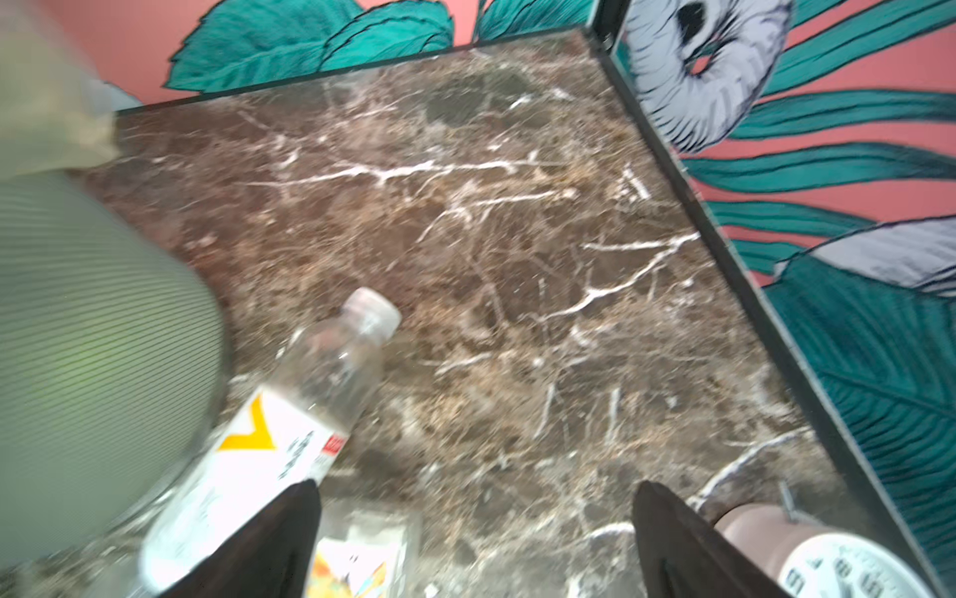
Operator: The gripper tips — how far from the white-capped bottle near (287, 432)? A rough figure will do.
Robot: 6 inches from the fingertips.
